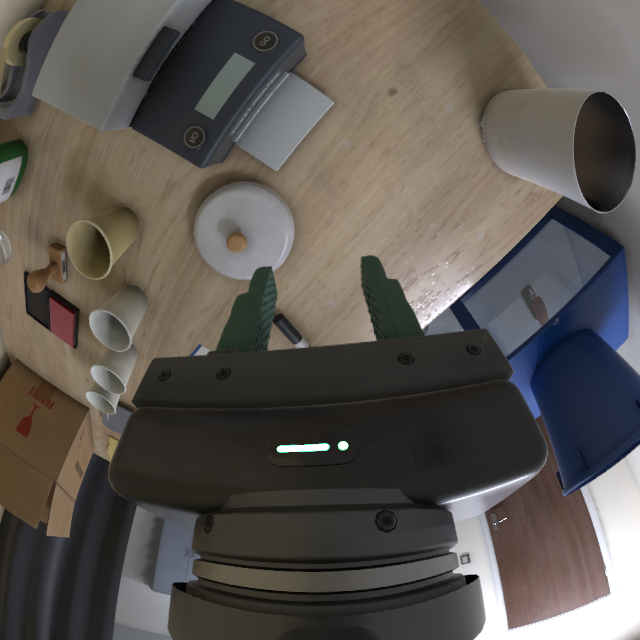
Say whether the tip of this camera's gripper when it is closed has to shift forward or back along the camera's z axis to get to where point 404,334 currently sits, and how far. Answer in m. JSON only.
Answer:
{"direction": "back", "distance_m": 0.065}

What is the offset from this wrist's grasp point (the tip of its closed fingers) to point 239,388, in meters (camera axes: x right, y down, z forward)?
(-0.020, 0.044, -0.093)

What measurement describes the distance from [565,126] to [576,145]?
0.128m

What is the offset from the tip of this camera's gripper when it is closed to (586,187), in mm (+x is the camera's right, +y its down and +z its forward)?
(267, -106, 0)

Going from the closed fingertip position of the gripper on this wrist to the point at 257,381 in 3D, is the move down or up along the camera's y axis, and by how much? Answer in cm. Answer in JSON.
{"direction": "down", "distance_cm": 4.2}

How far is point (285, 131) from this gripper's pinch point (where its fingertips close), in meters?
0.158

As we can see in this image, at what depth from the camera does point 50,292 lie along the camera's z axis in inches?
12.15

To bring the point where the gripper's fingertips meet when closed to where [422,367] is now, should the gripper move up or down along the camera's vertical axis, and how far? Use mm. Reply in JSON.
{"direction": "down", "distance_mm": 39}

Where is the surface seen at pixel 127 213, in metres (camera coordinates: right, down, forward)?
(-0.222, -0.123, 0.250)

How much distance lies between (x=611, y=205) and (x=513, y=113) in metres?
0.123

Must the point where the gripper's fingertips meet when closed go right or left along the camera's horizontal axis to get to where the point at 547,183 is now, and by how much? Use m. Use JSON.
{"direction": "right", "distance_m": 0.205}

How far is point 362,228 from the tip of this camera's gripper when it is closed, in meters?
0.157

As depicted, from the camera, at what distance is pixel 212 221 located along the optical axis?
0.843 feet

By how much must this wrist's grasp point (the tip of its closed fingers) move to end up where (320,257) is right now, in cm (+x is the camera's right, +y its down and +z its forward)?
(0.2, -4.5, 15.0)

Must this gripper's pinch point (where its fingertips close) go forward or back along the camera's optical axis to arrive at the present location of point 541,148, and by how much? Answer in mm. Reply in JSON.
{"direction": "back", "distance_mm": 20}

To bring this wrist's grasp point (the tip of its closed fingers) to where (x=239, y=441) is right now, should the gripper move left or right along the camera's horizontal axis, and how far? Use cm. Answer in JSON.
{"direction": "left", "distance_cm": 1.6}

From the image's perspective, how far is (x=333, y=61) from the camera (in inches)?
7.11

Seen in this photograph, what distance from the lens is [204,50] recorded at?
0.418 feet

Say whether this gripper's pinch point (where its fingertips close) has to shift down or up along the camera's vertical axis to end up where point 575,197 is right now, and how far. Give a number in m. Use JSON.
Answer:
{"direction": "up", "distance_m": 0.074}

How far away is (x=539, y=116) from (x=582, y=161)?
0.109 m
